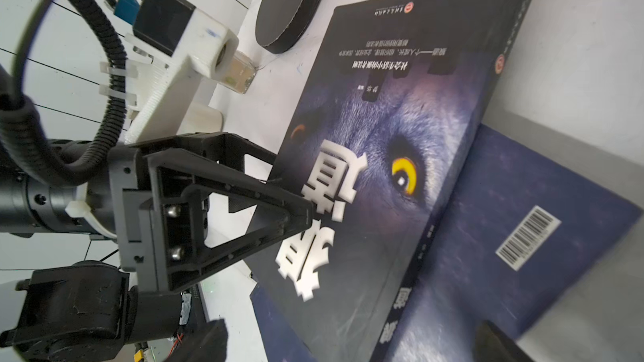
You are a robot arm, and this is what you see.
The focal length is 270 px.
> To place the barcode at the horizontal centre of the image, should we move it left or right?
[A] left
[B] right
[A]
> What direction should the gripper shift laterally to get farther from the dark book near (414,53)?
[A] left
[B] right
[A]
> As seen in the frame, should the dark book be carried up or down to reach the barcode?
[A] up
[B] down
[B]
